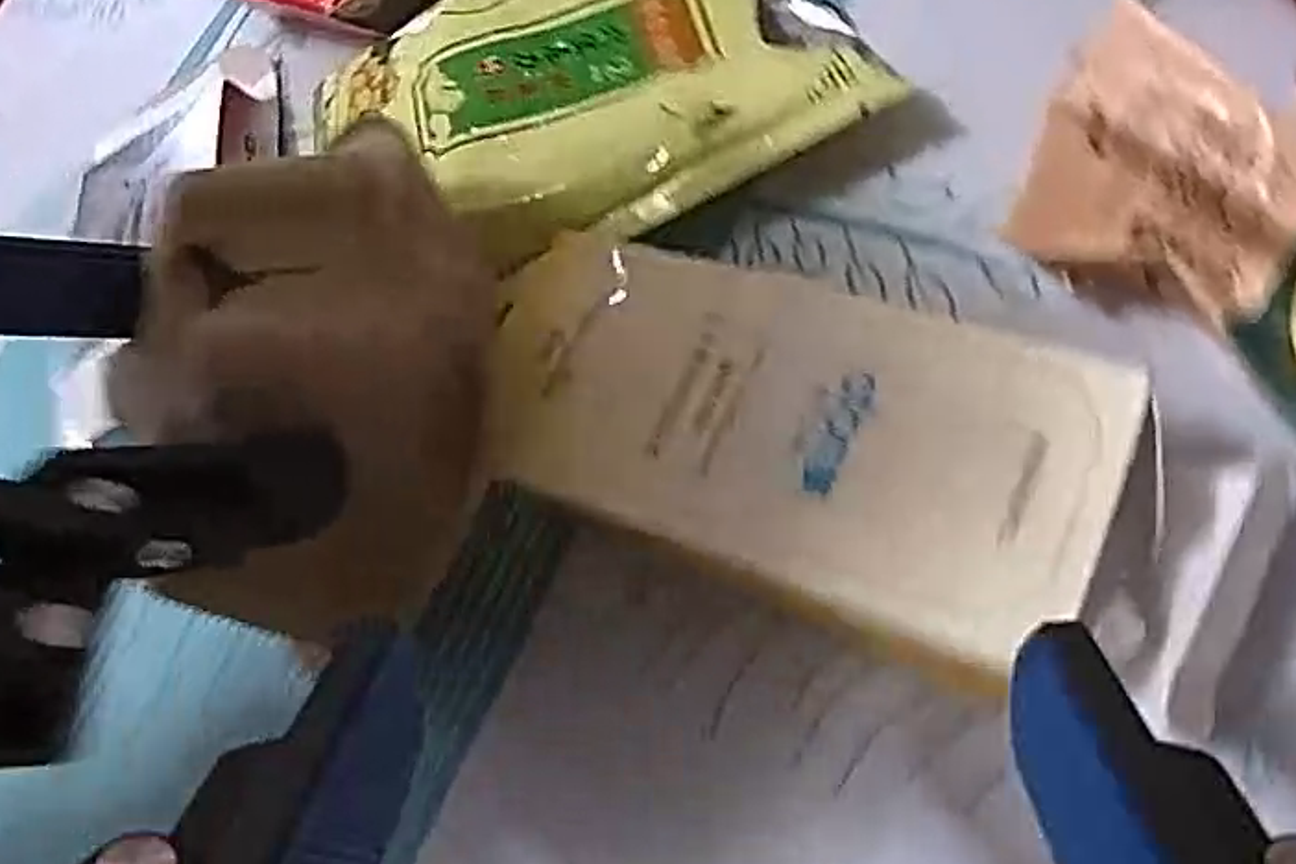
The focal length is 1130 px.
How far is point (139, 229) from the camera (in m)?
0.28
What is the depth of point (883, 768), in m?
0.19
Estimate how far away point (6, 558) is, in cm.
11.7
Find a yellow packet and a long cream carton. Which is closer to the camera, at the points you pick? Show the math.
Yellow packet: at (615, 74), depth ≈ 26.8 cm
Long cream carton: at (933, 484), depth ≈ 16.9 cm
Comparison: 16.9 < 26.8
Closer to the camera: long cream carton
